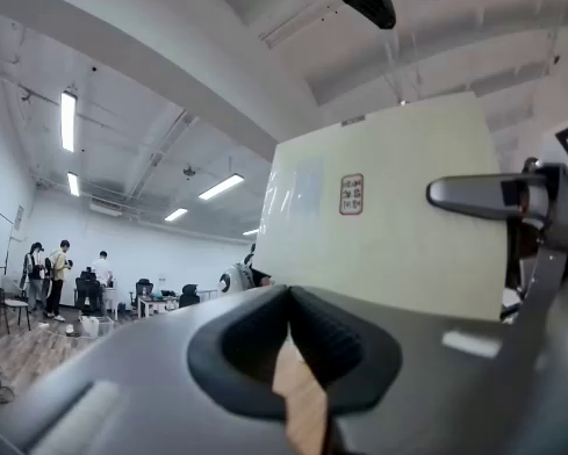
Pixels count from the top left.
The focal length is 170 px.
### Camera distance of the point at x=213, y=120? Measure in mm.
919 mm

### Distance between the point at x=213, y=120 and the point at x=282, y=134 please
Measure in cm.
56.0 cm

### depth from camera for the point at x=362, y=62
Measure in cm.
160.9 cm

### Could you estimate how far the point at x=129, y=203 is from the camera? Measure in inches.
166.8 in

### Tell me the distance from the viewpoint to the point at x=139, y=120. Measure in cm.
201.9 cm

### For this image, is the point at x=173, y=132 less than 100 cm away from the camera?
no

